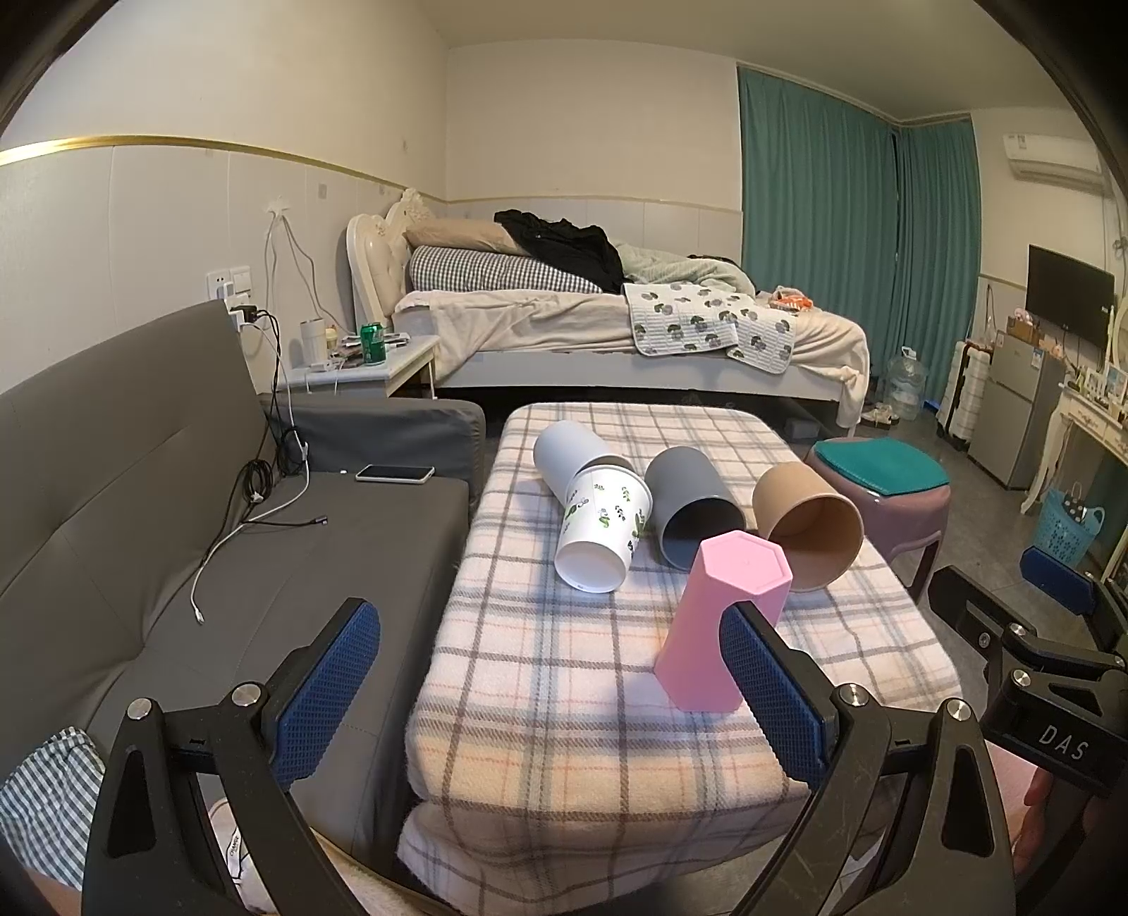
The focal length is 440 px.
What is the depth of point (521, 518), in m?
0.40
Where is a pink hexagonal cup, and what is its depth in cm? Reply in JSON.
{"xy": [701, 638], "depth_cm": 20.2}
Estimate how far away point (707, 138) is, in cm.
216.7
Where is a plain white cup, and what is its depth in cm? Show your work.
Location: (565, 452)
Edge pixels: (540, 473), (600, 438)
Apparent span = √((600 - 540)² + (473 - 438)²) = 69 px
True span ≈ 6.5 cm
Distance from the camera = focal length × true span / apparent span = 440 × 6.5 / 69 = 41.4 cm
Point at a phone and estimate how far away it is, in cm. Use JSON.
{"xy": [394, 474], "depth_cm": 86.6}
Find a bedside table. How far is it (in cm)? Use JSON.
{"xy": [359, 363], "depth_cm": 108.3}
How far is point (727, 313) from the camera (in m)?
1.42
